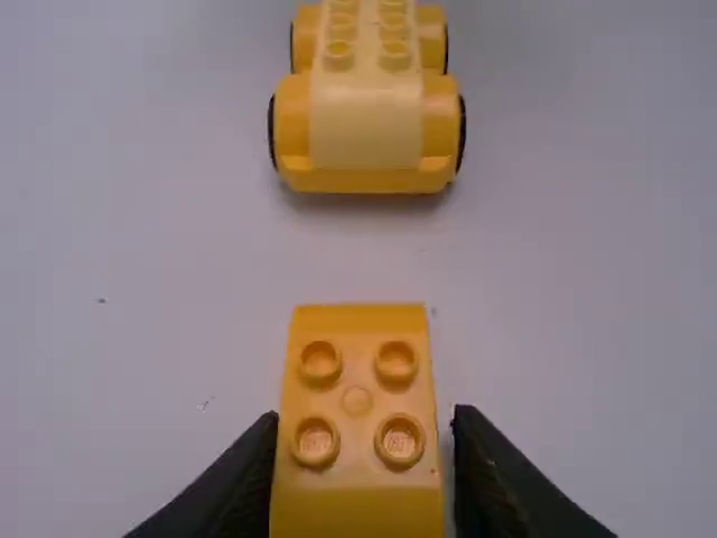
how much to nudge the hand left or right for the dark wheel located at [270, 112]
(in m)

0.031 m to the left.

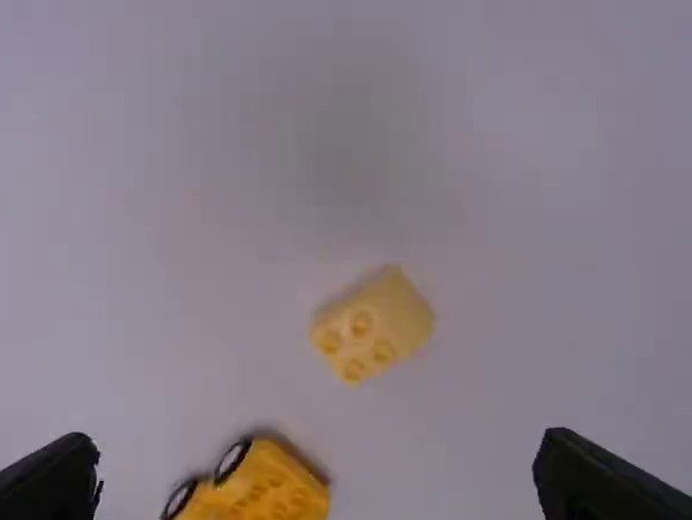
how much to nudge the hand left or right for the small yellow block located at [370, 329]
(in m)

0.022 m to the right.

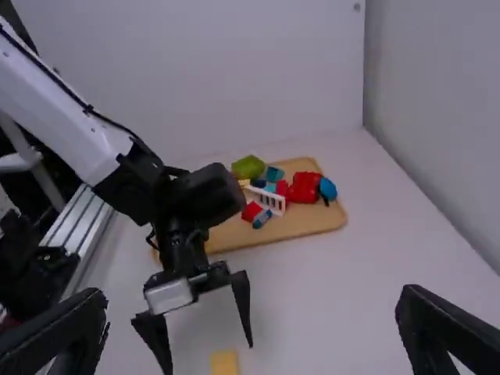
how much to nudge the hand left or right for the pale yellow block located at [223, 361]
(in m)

0.039 m to the left.

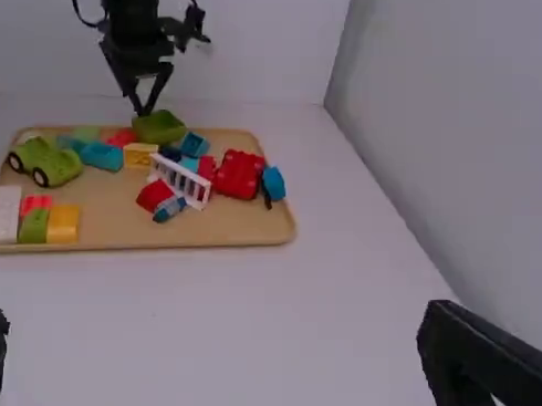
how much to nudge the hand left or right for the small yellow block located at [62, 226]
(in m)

0.172 m to the left.

